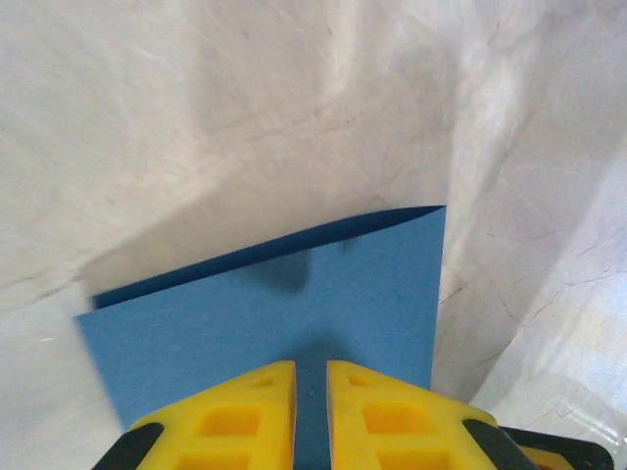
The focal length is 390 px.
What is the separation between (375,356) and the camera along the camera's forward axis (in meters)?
0.11

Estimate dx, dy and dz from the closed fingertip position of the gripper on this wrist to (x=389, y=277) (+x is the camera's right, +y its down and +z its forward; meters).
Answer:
(0.021, -0.024, 0.008)

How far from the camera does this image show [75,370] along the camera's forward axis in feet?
0.27

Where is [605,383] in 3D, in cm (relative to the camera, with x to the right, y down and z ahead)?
(20.1, 9.9, 25.7)

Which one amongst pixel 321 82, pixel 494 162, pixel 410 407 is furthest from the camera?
pixel 494 162

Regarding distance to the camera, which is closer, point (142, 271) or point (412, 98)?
point (142, 271)

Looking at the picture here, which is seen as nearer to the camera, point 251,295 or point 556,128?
point 251,295

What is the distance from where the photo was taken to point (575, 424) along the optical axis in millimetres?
248

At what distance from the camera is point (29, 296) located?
0.07 metres

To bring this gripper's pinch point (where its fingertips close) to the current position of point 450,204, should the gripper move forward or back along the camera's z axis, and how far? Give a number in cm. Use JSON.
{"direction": "forward", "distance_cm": 3.5}

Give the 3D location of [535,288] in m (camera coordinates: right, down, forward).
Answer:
(0.103, 0.024, 0.174)

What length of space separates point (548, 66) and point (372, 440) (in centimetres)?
14.2

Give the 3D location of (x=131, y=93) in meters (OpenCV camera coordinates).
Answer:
(-0.034, -0.027, 0.073)

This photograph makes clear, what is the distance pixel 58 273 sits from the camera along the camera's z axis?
7.4 cm

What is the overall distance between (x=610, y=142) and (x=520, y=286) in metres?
0.08

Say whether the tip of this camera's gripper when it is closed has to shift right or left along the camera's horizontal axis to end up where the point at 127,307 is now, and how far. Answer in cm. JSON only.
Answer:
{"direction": "left", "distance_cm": 3.9}

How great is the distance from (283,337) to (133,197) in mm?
45

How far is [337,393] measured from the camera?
0.07m

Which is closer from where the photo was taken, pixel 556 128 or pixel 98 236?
pixel 98 236

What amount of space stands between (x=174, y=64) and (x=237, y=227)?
0.04 m

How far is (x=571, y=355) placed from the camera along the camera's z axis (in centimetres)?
21.6

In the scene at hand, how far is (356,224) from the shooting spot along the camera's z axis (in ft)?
0.36

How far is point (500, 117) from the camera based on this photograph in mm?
130

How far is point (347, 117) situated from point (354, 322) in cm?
5.3

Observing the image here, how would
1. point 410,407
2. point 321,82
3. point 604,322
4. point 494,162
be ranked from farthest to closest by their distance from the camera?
point 604,322
point 494,162
point 321,82
point 410,407

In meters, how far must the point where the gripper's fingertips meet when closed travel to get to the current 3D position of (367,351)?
0.02
